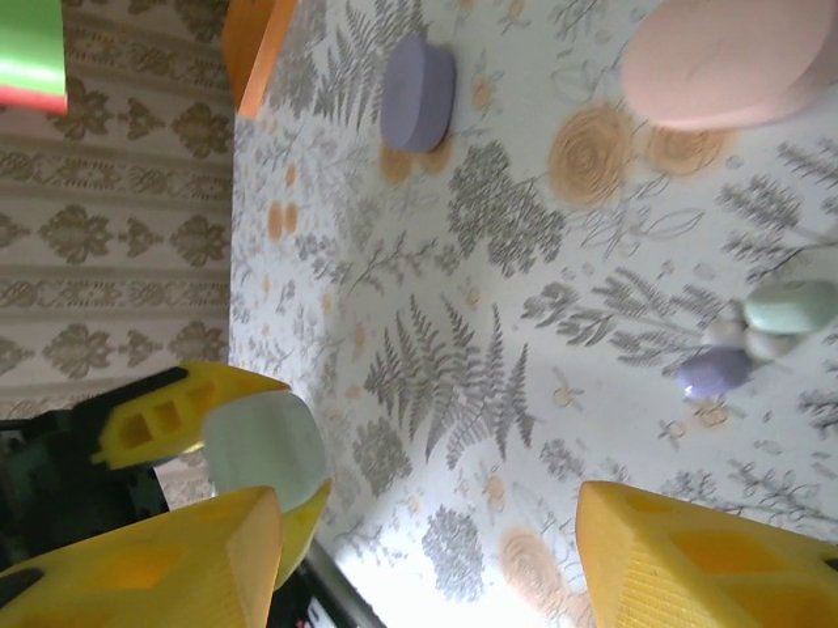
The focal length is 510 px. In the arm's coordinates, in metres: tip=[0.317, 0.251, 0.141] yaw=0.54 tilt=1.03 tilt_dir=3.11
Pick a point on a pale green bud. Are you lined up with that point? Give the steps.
Pale green bud: at (790, 310)
Spot straight below the gripper: (740, 424)
Error right in the image ≈ 0.021 m
Error up in the image ≈ 0.037 m
Image right, in the arm's axes = (cos(yaw), sin(yaw)) = (cos(0.54), sin(0.54)) = (0.858, 0.514)
Image up, in the arm's axes = (-sin(yaw), cos(yaw)) = (-0.514, 0.858)
Move = error right × image right + error up × image up = 0.021 × (0.858, 0.514) + 0.037 × (-0.514, 0.858) = (-0.001, 0.043) m
Goal = tip + move = (0.317, 0.251) + (-0.001, 0.043) = (0.316, 0.294) m
Distance to move = √((-0.001)² + 0.043²) = 0.043 m
Lined up (within 0.02 m)? 0.043 ≥ 0.02, so no
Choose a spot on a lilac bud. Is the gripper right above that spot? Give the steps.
Lilac bud: at (714, 373)
Spot straight below the gripper: (740, 424)
Error right in the image ≈ -0.001 m
Error up in the image ≈ 0.017 m
Image right, in the arm's axes = (cos(yaw), sin(yaw)) = (cos(0.54), sin(0.54)) = (0.858, 0.514)
Image up, in the arm's axes = (-sin(yaw), cos(yaw)) = (-0.514, 0.858)
Move = error right × image right + error up × image up = -0.001 × (0.858, 0.514) + 0.017 × (-0.514, 0.858) = (-0.010, 0.014) m
Goal = tip + move = (0.317, 0.251) + (-0.010, 0.014) = (0.307, 0.265) m
Distance to move = √((-0.010)² + 0.014²) = 0.017 m
Lined up (within 0.02 m)? 0.017 < 0.02, so yes
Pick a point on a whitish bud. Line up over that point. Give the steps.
Whitish bud: at (753, 343)
Spot straight below the gripper: (740, 424)
Error right in the image ≈ 0.009 m
Error up in the image ≈ 0.027 m
Image right, in the arm's axes = (cos(yaw), sin(yaw)) = (cos(0.54), sin(0.54)) = (0.858, 0.514)
Image up, in the arm's axes = (-sin(yaw), cos(yaw)) = (-0.514, 0.858)
Move = error right × image right + error up × image up = 0.009 × (0.858, 0.514) + 0.027 × (-0.514, 0.858) = (-0.006, 0.028) m
Goal = tip + move = (0.317, 0.251) + (-0.006, 0.028) = (0.311, 0.279) m
Distance to move = √((-0.006)² + 0.028²) = 0.029 m
Lined up before the move (within 0.02 m)? 0.029 ≥ 0.02, so no
